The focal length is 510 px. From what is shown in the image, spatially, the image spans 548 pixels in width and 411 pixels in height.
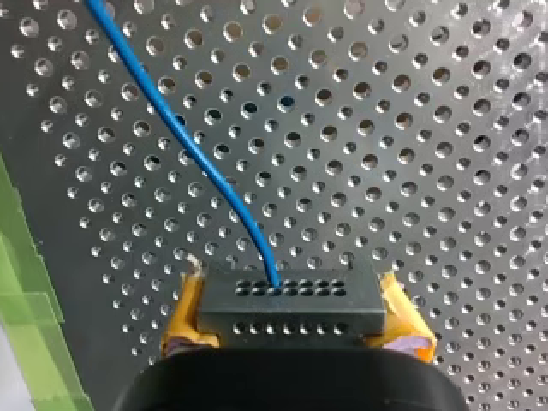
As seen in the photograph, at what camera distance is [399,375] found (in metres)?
0.077

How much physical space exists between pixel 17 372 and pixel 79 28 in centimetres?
24.4

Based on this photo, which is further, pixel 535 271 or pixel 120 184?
pixel 535 271

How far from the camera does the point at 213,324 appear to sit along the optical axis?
0.112 metres

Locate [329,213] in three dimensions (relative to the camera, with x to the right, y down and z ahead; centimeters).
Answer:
(3.3, 0.5, 30.1)

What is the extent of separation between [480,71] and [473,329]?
166mm

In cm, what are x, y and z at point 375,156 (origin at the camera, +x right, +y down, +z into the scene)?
(5.7, -2.7, 28.7)

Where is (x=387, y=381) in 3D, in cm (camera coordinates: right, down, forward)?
(1.7, 2.6, 7.6)

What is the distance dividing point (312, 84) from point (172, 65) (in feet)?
0.239

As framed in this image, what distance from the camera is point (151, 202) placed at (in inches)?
11.88

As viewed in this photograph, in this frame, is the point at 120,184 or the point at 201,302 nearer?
the point at 201,302

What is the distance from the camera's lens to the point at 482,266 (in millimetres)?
318

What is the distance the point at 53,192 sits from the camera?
11.87 inches

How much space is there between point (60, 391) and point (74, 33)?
24.9 centimetres

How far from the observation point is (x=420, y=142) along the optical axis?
28.1 centimetres

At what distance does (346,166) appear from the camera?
0.289m

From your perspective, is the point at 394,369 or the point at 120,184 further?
the point at 120,184

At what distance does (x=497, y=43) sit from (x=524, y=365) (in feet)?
0.708

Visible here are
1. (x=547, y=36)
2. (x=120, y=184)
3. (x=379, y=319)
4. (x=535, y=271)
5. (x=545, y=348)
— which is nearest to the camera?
(x=379, y=319)

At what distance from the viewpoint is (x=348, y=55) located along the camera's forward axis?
0.263m

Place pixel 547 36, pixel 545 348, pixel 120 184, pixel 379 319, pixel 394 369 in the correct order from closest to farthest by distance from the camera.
pixel 394 369 → pixel 379 319 → pixel 547 36 → pixel 120 184 → pixel 545 348

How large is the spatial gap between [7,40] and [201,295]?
0.215 metres

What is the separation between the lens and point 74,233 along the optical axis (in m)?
0.313
